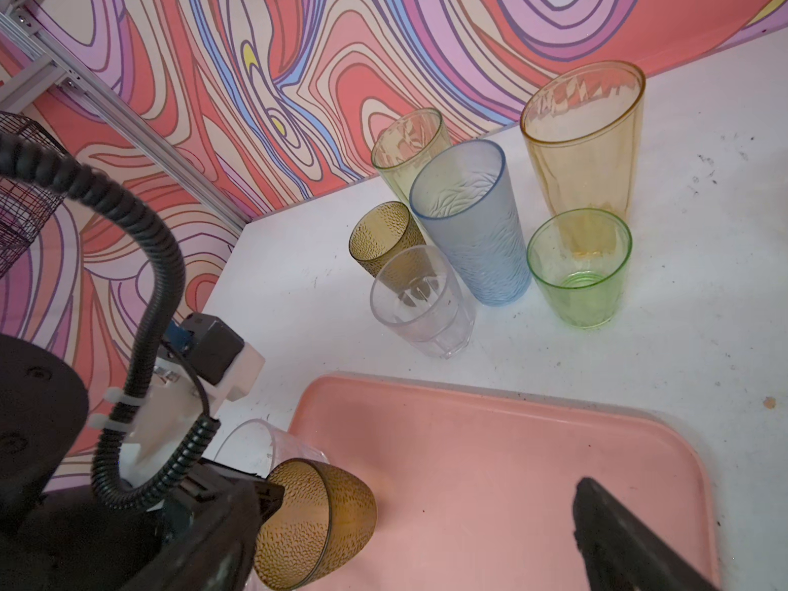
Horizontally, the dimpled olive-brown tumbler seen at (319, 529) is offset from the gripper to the left.
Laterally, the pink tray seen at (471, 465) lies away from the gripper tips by six centimetres to the right.
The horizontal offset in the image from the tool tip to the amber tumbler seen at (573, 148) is twelve centimetres to the right.
